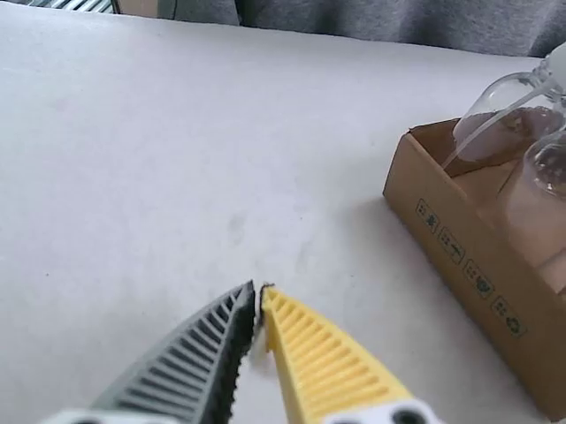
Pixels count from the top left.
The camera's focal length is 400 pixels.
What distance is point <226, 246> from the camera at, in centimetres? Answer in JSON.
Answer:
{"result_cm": 23}
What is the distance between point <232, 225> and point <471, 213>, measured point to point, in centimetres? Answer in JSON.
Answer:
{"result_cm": 13}
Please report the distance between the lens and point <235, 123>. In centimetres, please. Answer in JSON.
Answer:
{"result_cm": 30}
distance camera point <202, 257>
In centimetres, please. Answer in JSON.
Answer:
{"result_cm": 22}
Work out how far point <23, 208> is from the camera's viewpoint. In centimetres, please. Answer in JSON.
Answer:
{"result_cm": 24}
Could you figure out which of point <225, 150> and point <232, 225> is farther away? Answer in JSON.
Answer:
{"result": "point <225, 150>"}
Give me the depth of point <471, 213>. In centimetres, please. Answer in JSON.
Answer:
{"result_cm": 20}
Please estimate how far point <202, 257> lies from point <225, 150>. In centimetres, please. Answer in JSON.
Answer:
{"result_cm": 9}
